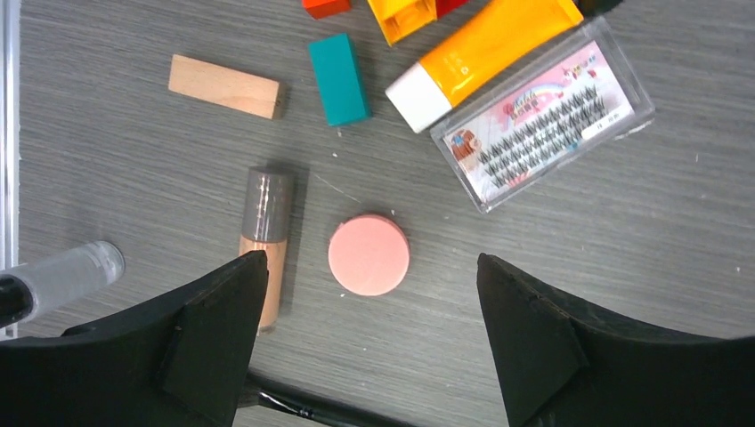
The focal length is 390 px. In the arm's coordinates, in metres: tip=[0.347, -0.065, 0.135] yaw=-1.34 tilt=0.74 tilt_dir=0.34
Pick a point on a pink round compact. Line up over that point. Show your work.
Pink round compact: pixel (368, 253)
Spot straight below the gripper: (389, 220)
Gap right in the picture ≈ -0.014 m
Gap up in the picture ≈ -0.021 m
Picture right, in the arm's axes = (cos(yaw), sin(yaw)) = (cos(-1.34), sin(-1.34)) = (0.229, -0.973)
Picture up, in the arm's axes = (-sin(yaw), cos(yaw)) = (0.973, 0.229)
Move = gap right × picture right + gap up × picture up = -0.014 × (0.229, -0.973) + (-0.021) × (0.973, 0.229) = (-0.024, 0.009) m
New position = tip + move = (0.347, -0.065) + (-0.024, 0.009) = (0.323, -0.056) m
Length of the move = √((-0.024)² + 0.009²) = 0.026 m
Lined up already (within 0.02 m)? 0.026 ≥ 0.02, so no
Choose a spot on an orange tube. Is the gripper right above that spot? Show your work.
Orange tube: pixel (515, 24)
Spot straight below the gripper: (389, 220)
Gap right in the picture ≈ 0.073 m
Gap up in the picture ≈ 0.117 m
Picture right, in the arm's axes = (cos(yaw), sin(yaw)) = (cos(-1.34), sin(-1.34)) = (0.229, -0.973)
Picture up, in the arm's axes = (-sin(yaw), cos(yaw)) = (0.973, 0.229)
Move = gap right × picture right + gap up × picture up = 0.073 × (0.229, -0.973) + 0.117 × (0.973, 0.229) = (0.131, -0.044) m
New position = tip + move = (0.347, -0.065) + (0.131, -0.044) = (0.478, -0.109) m
Length of the move = √(0.131² + (-0.044)²) = 0.138 m
Lined up (within 0.02 m)? 0.138 ≥ 0.02, so no
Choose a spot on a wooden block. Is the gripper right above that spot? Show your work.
Wooden block: pixel (203, 80)
Spot straight below the gripper: (389, 220)
Gap right in the picture ≈ -0.121 m
Gap up in the picture ≈ 0.091 m
Picture right, in the arm's axes = (cos(yaw), sin(yaw)) = (cos(-1.34), sin(-1.34)) = (0.229, -0.973)
Picture up, in the arm's axes = (-sin(yaw), cos(yaw)) = (0.973, 0.229)
Move = gap right × picture right + gap up × picture up = -0.121 × (0.229, -0.973) + 0.091 × (0.973, 0.229) = (0.061, 0.139) m
New position = tip + move = (0.347, -0.065) + (0.061, 0.139) = (0.408, 0.074) m
Length of the move = √(0.061² + 0.139²) = 0.152 m
Lined up (within 0.02 m)? 0.152 ≥ 0.02, so no
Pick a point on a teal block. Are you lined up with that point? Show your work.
Teal block: pixel (331, 51)
Spot straight below the gripper: (389, 220)
Gap right in the picture ≈ -0.033 m
Gap up in the picture ≈ 0.103 m
Picture right, in the arm's axes = (cos(yaw), sin(yaw)) = (cos(-1.34), sin(-1.34)) = (0.229, -0.973)
Picture up, in the arm's axes = (-sin(yaw), cos(yaw)) = (0.973, 0.229)
Move = gap right × picture right + gap up × picture up = -0.033 × (0.229, -0.973) + 0.103 × (0.973, 0.229) = (0.093, 0.056) m
New position = tip + move = (0.347, -0.065) + (0.093, 0.056) = (0.440, -0.009) m
Length of the move = √(0.093² + 0.056²) = 0.109 m
Lined up (within 0.02 m)? 0.109 ≥ 0.02, so no
